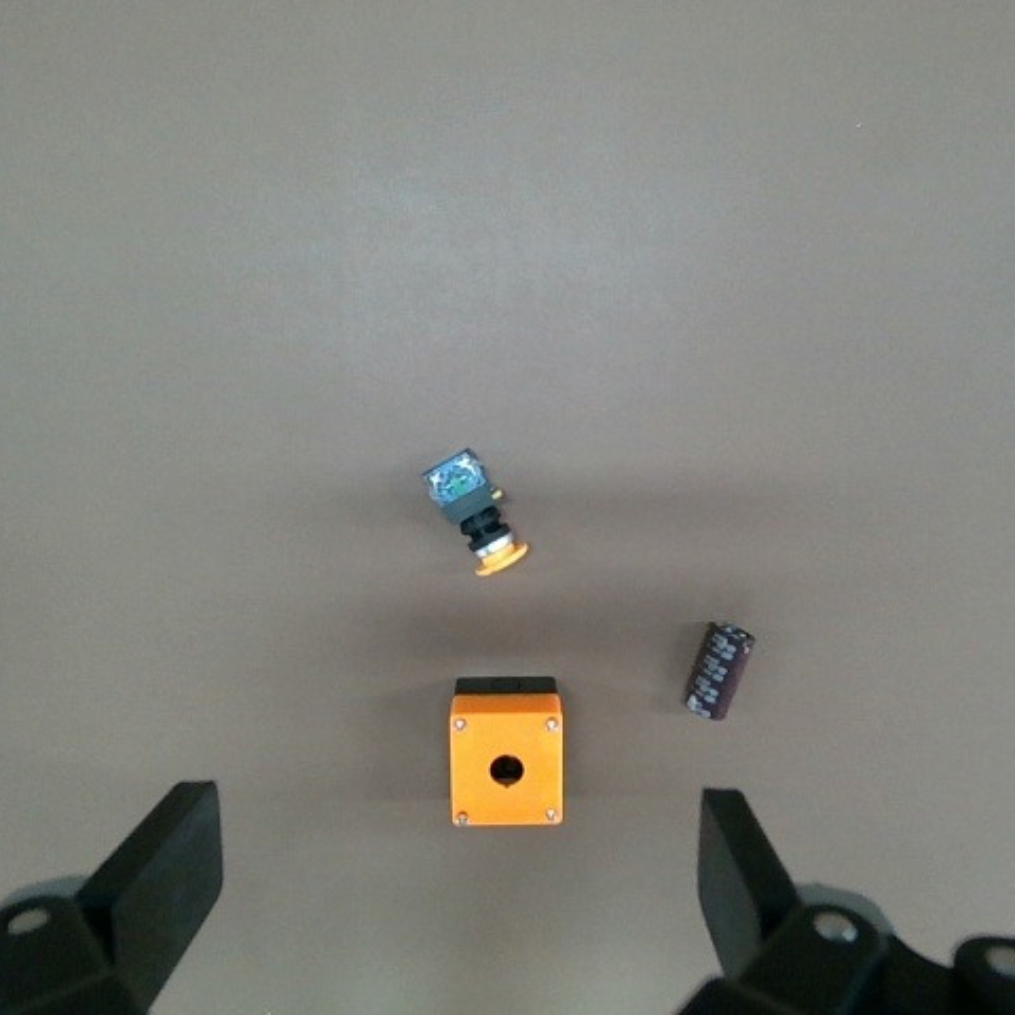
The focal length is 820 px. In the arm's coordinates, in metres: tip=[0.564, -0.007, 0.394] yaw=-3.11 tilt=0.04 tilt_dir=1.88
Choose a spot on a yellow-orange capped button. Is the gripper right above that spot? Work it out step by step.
Yellow-orange capped button: pixel (478, 514)
Going straight down, the gripper lands at: (493, 515)
Offset right in the picture: about -0.010 m
Offset up in the picture: about 0.001 m
Picture right, in the arm's axes = (cos(yaw), sin(yaw)) = (cos(-3.11), sin(-3.11)) = (-1.000, -0.032)
Picture up, in the arm's axes = (-sin(yaw), cos(yaw)) = (0.032, -1.000)
Move = offset right * picture right + offset up * picture up = -0.010 * (-1.000, -0.032) + 0.001 * (0.032, -1.000) = (0.010, -0.001) m
New position = tip + move = (0.564, -0.007) + (0.010, -0.001) = (0.574, -0.008) m
Length of the move = sqrt(0.010^2 + (-0.001)^2) = 0.010 m
Lined up (within 0.02 m)? 0.010 < 0.02, so yes
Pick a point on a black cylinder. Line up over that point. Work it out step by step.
Black cylinder: pixel (720, 669)
Going straight down, the gripper lands at: (493, 515)
Offset right in the picture: about 0.151 m
Offset up in the picture: about -0.108 m
Picture right, in the arm's axes = (cos(yaw), sin(yaw)) = (cos(-3.11), sin(-3.11)) = (-1.000, -0.032)
Picture up, in the arm's axes = (-sin(yaw), cos(yaw)) = (0.032, -1.000)
Move = offset right * picture right + offset up * picture up = 0.151 * (-1.000, -0.032) + (-0.108) * (0.032, -1.000) = (-0.154, 0.103) m
New position = tip + move = (0.564, -0.007) + (-0.154, 0.103) = (0.410, 0.096) m
Length of the move = sqrt((-0.154)^2 + 0.103^2) = 0.185 m
Lined up to begin with (within 0.02 m)? 0.185 >= 0.02, so no
